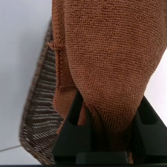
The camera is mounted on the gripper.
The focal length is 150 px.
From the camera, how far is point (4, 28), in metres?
0.384 m
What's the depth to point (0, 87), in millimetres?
403 mm
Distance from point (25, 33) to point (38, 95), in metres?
0.185 m
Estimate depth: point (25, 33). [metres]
0.410 m
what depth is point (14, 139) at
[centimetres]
43.2 cm
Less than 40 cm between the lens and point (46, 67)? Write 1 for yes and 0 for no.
1
